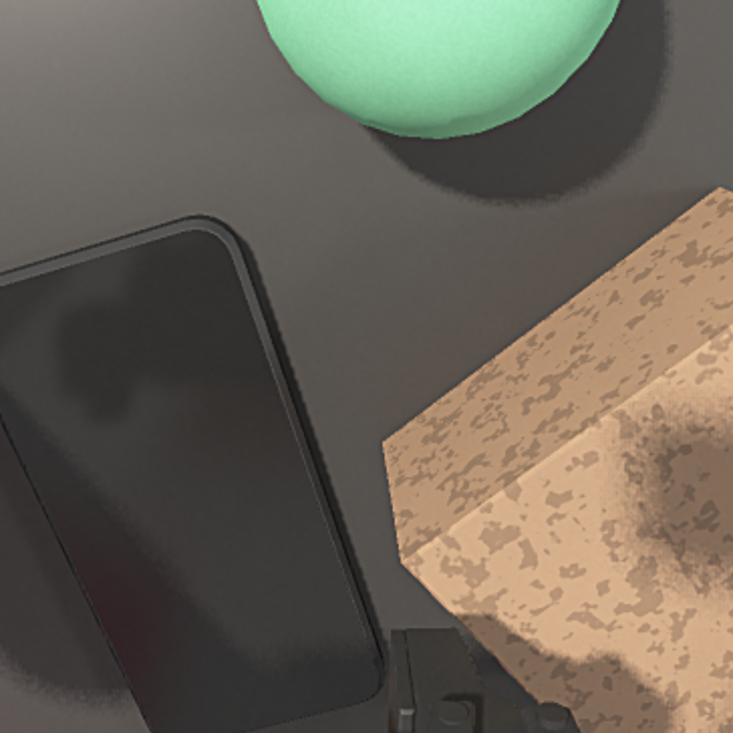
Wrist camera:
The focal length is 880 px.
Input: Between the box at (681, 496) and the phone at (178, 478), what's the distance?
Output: approximately 12 cm
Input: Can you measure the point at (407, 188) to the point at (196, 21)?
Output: approximately 6 cm
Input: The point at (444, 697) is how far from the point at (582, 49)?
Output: approximately 11 cm
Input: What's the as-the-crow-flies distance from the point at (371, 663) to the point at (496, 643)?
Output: approximately 7 cm
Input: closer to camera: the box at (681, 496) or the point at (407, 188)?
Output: the box at (681, 496)
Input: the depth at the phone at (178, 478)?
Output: approximately 22 cm
